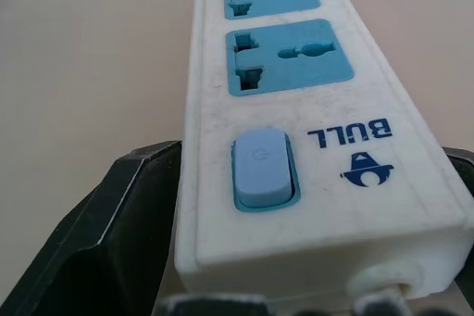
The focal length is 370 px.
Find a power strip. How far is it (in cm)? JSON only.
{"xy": [323, 197], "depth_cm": 6.8}
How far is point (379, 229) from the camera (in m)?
0.063
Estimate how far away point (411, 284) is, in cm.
7.1
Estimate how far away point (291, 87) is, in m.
0.091
